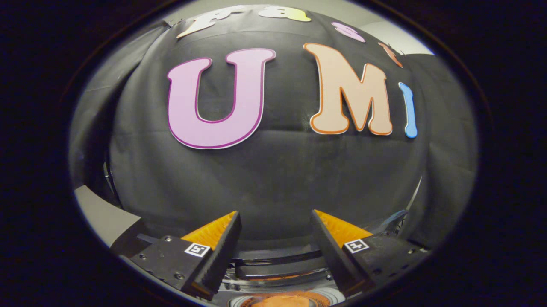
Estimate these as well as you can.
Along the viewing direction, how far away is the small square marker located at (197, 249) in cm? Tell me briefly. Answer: Estimated at 6cm.
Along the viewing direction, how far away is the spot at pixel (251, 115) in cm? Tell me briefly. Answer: Estimated at 29cm.
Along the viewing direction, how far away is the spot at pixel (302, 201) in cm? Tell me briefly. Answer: Estimated at 36cm.
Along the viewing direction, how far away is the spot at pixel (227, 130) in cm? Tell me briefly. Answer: Estimated at 29cm.
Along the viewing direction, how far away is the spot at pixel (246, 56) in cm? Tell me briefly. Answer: Estimated at 25cm.
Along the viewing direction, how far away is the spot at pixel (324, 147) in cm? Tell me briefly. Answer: Estimated at 33cm.
